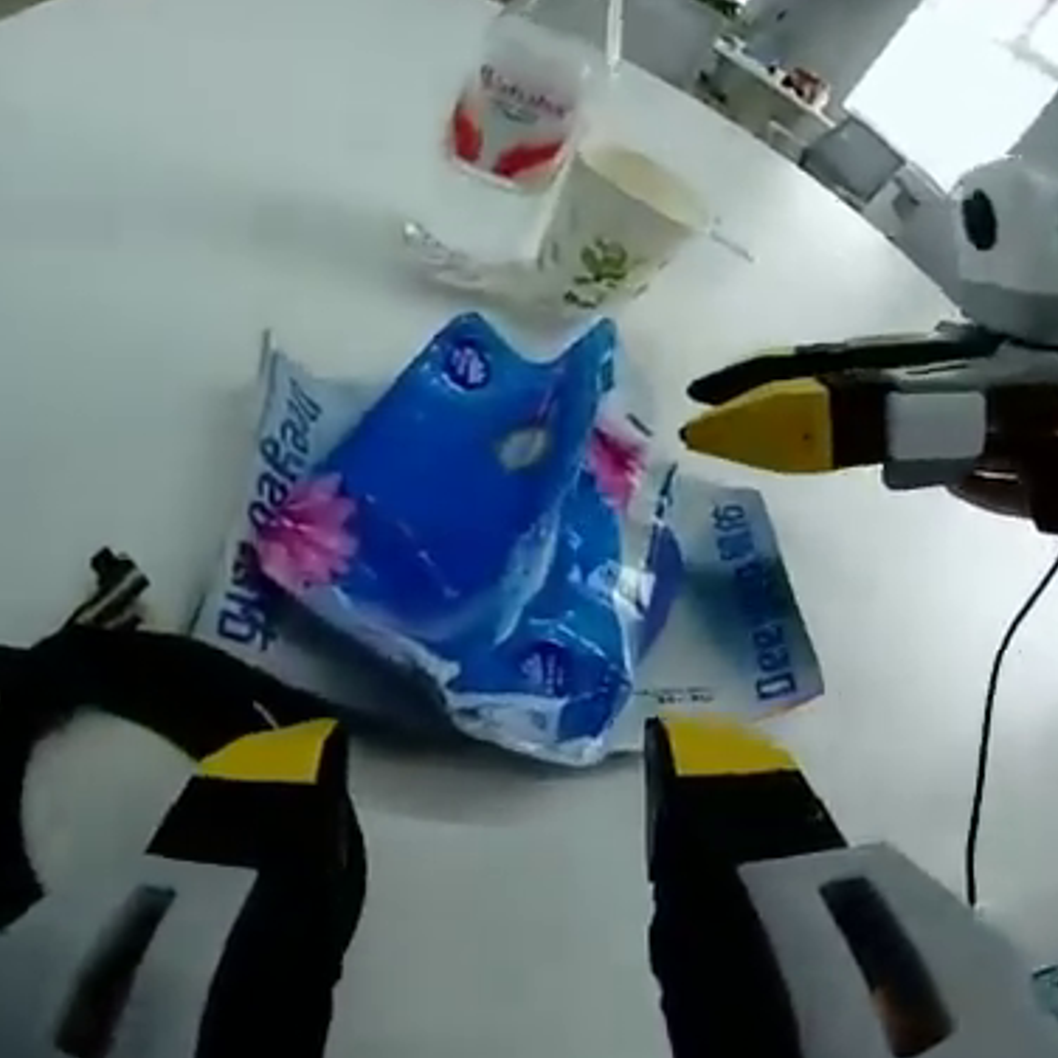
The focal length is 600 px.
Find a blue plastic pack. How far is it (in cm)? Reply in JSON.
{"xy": [474, 533], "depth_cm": 16.2}
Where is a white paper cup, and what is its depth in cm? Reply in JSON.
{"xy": [626, 215], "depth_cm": 23.3}
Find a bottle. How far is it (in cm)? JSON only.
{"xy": [550, 54], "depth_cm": 18.1}
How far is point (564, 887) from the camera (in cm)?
14.2
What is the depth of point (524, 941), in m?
0.129
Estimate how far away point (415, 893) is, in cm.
12.8
